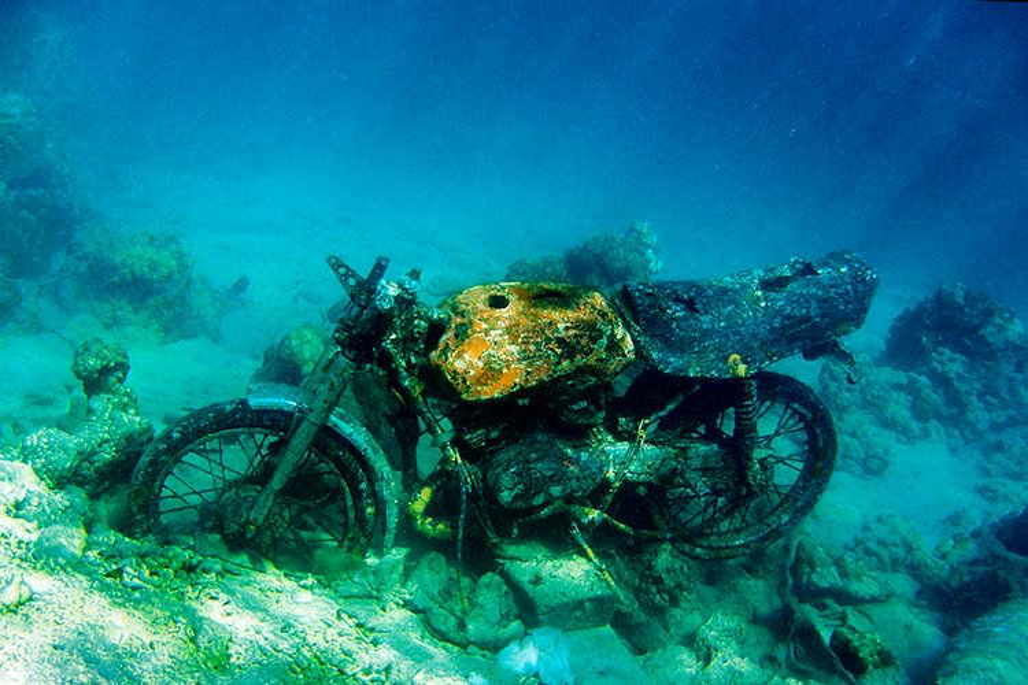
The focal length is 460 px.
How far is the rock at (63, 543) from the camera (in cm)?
243.0
